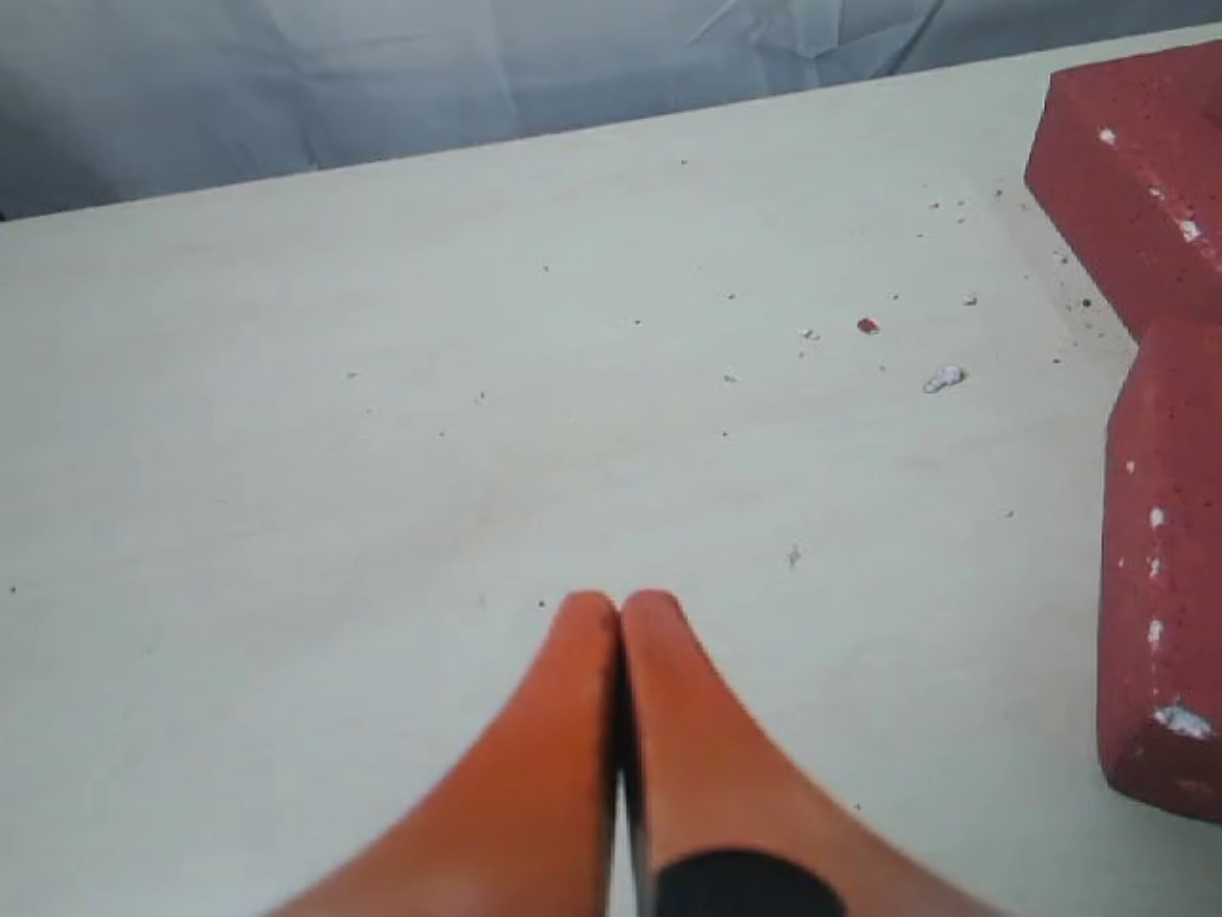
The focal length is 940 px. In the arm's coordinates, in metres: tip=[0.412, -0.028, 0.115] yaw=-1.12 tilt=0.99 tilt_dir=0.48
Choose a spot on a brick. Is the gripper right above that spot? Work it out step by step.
Brick: at (1159, 597)
Going straight down, the gripper lands at: (641, 881)
Error right in the image ~ 0.117 m
Error up in the image ~ 0.048 m
Image right, in the arm's axes = (cos(yaw), sin(yaw)) = (cos(-1.12), sin(-1.12)) = (0.436, -0.900)
Image up, in the arm's axes = (-sin(yaw), cos(yaw)) = (0.900, 0.436)
Move = error right * image right + error up * image up = 0.117 * (0.436, -0.900) + 0.048 * (0.900, 0.436) = (0.094, -0.084) m
Goal = tip + move = (0.412, -0.028) + (0.094, -0.084) = (0.506, -0.112) m
Distance to move = sqrt(0.094**2 + (-0.084)**2) = 0.126 m
Lined up (within 0.02 m)? 0.126 >= 0.02, so no
